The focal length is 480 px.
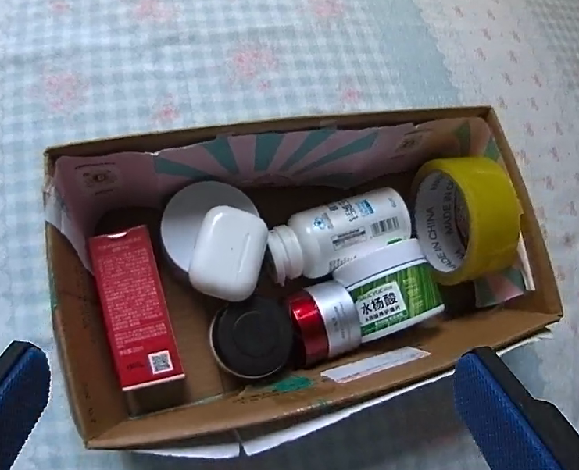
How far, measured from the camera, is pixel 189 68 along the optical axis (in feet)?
1.270

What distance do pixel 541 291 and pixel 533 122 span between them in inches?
9.12

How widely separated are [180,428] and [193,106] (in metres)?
0.255

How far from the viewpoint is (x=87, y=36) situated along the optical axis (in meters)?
0.375

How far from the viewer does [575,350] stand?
39.3 centimetres

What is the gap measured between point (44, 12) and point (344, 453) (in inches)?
18.06

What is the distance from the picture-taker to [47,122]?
1.138ft

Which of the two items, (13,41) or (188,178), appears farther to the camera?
(13,41)

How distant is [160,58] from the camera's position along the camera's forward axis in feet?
1.258

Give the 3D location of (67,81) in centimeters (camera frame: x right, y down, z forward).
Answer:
(-18.6, -12.9, 36.0)

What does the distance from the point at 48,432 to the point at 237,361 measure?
14.8 cm

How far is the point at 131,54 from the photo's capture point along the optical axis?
37.9 centimetres

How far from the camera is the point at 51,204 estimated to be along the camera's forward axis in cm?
24.1

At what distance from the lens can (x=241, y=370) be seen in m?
0.291

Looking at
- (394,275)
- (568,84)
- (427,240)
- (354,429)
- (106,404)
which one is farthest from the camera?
(568,84)

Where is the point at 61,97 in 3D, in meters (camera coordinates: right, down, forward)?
(-0.188, -0.113, 0.355)

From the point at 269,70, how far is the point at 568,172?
328 millimetres

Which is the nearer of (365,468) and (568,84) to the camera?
(365,468)

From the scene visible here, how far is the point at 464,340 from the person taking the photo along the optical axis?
0.974ft

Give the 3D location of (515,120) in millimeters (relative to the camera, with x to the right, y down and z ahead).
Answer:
(235, -115, 449)

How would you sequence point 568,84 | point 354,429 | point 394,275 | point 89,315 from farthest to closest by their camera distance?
point 568,84
point 354,429
point 394,275
point 89,315

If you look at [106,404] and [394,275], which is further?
[394,275]

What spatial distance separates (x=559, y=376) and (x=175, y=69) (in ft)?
1.449
